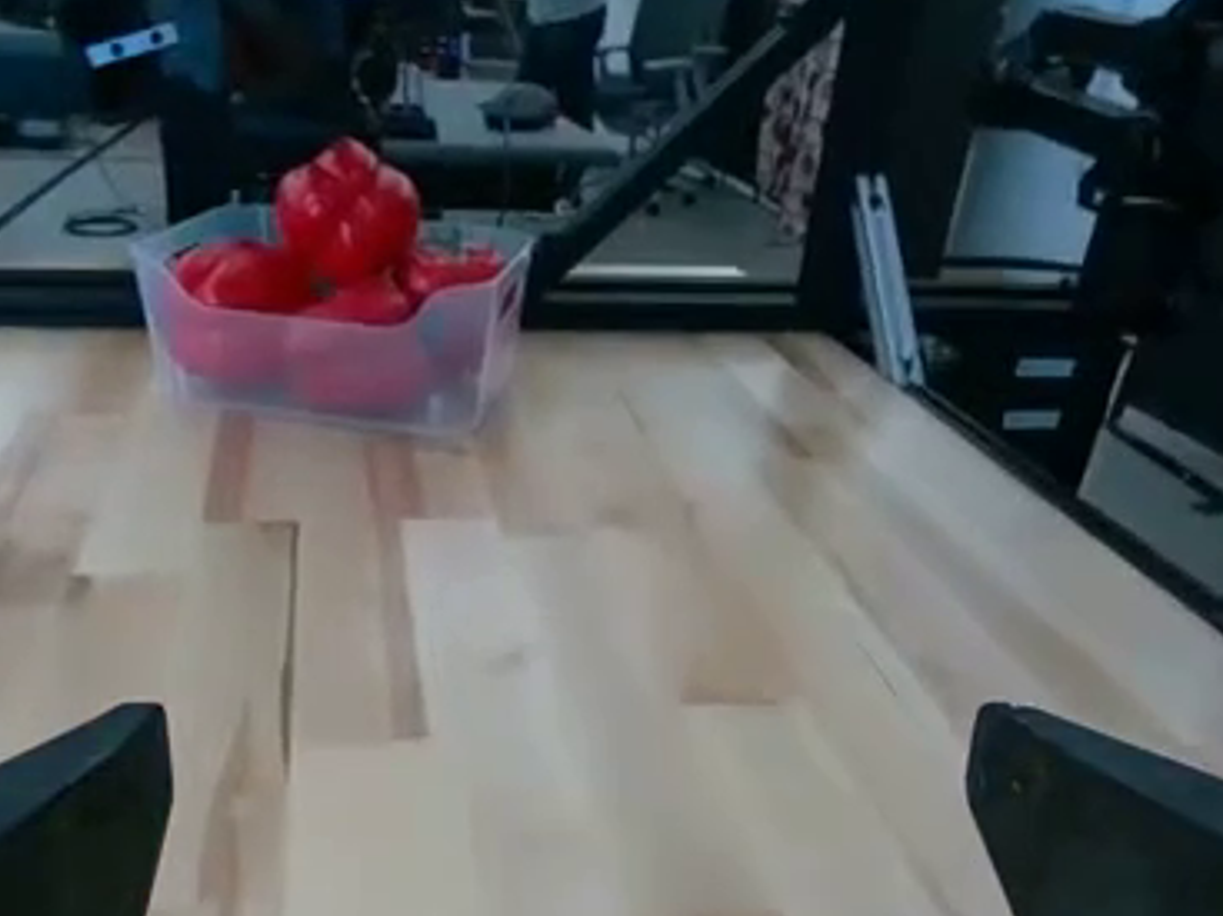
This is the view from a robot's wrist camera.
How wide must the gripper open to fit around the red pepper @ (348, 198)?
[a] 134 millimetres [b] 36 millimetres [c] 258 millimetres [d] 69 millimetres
d

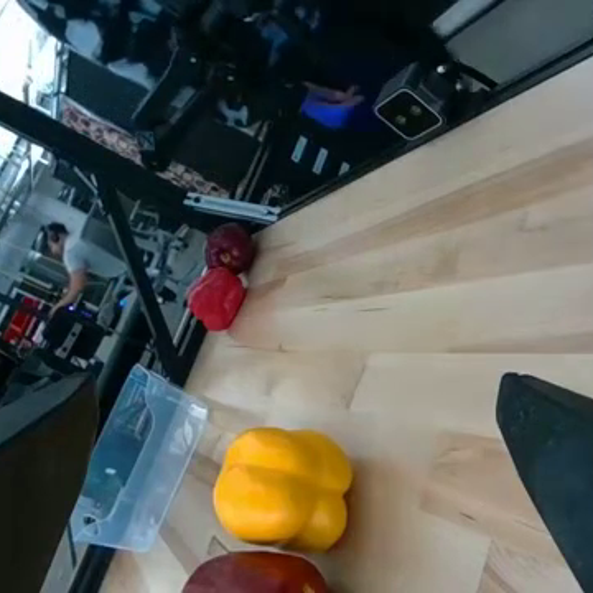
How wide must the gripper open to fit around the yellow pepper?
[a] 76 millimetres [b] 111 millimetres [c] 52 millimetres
a

